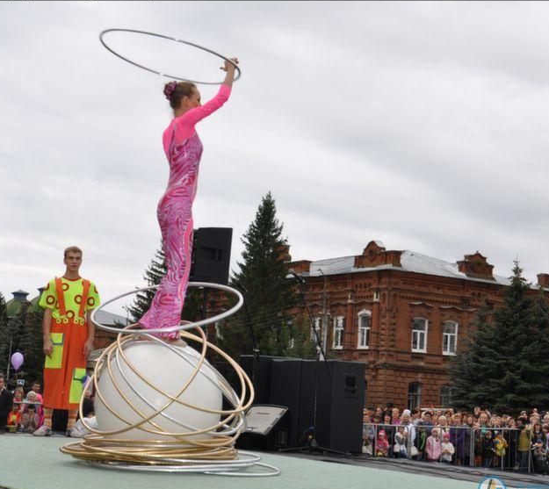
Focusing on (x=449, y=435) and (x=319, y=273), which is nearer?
(x=449, y=435)

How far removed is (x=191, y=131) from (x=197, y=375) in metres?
2.27

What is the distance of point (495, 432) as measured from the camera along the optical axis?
21009 mm

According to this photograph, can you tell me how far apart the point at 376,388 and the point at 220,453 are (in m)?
53.6

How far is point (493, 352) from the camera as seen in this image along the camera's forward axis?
43398mm

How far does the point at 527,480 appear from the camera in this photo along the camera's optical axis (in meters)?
11.3

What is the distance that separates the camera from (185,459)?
7.44 meters

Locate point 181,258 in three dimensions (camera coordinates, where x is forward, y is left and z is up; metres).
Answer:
(8.28, 0.87, -0.13)

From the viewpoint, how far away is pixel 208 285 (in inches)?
369

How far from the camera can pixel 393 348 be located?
60583 mm

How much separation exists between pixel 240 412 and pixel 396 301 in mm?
54052

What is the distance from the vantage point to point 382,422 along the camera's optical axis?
74.2 ft

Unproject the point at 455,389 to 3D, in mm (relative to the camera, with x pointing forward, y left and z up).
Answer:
(44708, -9107, -7295)

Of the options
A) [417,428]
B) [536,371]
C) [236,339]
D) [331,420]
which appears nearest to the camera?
[331,420]

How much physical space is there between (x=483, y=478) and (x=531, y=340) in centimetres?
3499

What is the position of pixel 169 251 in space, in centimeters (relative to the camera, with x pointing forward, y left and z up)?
(830, 98, -7)

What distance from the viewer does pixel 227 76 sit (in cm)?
842

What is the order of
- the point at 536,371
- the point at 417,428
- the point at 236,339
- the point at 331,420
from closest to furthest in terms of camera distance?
1. the point at 331,420
2. the point at 417,428
3. the point at 536,371
4. the point at 236,339

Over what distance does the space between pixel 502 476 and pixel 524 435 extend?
9.61 meters

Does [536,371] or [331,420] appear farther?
[536,371]

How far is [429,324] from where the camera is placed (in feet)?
206

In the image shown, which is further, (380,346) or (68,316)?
(380,346)

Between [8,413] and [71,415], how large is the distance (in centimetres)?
331
